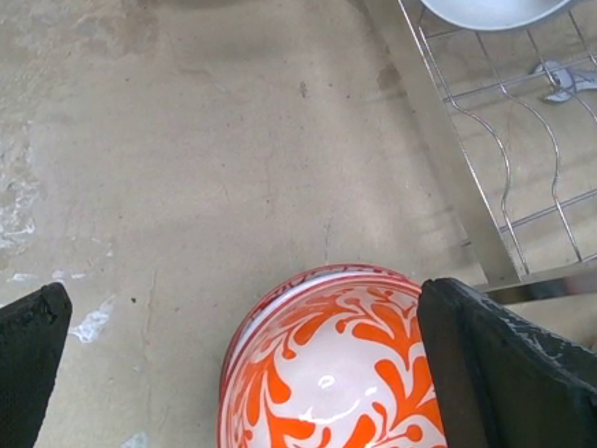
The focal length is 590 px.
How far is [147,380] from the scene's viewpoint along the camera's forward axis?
32.3 cm

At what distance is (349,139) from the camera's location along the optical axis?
381mm

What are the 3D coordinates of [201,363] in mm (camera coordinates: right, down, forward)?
(-54, 78, 332)

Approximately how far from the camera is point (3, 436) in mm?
112

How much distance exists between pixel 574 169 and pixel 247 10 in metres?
0.255

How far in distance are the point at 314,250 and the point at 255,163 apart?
6.4 centimetres

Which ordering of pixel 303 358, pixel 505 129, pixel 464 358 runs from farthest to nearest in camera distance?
1. pixel 505 129
2. pixel 303 358
3. pixel 464 358

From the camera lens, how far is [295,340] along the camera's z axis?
266 mm

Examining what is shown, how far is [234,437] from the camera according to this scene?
0.767 ft

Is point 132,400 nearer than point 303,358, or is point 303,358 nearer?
point 303,358

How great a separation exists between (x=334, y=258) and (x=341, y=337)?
9.4cm

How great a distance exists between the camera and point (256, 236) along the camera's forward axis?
353mm

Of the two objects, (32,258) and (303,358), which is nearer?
(303,358)

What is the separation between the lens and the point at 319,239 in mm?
363

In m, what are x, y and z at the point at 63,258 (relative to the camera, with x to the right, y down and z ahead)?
(-0.130, 0.019, 0.323)

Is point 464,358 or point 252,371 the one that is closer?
point 464,358

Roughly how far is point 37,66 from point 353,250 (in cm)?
22.0

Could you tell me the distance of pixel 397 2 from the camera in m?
0.332

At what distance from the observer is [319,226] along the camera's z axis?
1.196 ft

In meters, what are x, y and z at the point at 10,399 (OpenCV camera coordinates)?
(-0.056, 0.034, 0.115)

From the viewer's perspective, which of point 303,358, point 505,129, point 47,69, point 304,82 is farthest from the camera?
point 505,129

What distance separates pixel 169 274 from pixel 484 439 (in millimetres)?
247

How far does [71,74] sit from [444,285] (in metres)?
0.281
